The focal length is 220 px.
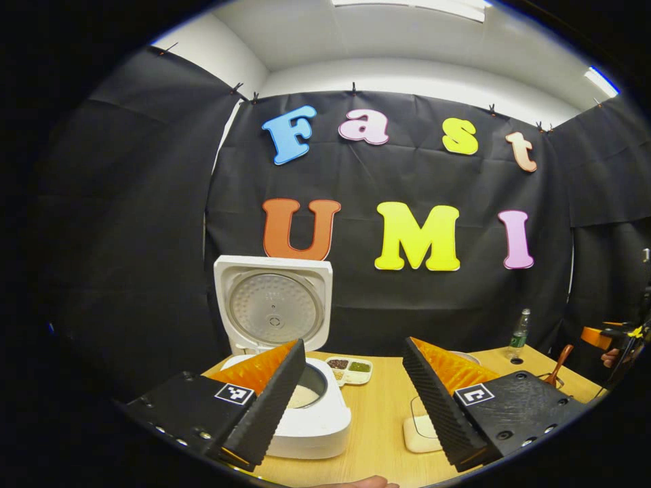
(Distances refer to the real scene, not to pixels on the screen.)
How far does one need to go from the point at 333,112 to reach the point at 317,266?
3.040 feet

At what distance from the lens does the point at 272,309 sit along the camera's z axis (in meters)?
0.40

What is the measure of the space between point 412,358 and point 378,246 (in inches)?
28.41

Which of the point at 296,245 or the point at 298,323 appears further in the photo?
the point at 296,245

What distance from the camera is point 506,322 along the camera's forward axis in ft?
2.17

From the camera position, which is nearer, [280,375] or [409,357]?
[280,375]

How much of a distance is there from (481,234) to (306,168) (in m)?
0.82

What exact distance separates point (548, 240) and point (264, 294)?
121.7 centimetres

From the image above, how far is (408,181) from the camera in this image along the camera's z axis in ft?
2.70

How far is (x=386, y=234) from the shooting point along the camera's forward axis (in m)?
0.82

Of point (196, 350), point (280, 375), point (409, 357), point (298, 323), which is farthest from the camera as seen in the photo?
point (196, 350)

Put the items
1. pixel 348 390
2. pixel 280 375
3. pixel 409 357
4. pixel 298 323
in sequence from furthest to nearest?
pixel 348 390
pixel 298 323
pixel 409 357
pixel 280 375

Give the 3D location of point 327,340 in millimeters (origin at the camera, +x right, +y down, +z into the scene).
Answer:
(-4, 438, 791)

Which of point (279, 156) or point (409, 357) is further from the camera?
point (279, 156)

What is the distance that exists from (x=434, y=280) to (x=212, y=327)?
985mm

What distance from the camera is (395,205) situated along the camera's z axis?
32.46 inches

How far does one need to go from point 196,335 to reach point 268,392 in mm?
925

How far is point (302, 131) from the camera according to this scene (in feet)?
2.93

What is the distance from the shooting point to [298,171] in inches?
34.74

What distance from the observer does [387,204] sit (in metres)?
0.83

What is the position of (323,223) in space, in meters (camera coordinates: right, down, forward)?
(-0.011, -0.092, 0.851)

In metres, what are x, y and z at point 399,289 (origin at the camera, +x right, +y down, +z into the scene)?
(0.279, 0.202, 0.781)

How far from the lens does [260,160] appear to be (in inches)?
35.45
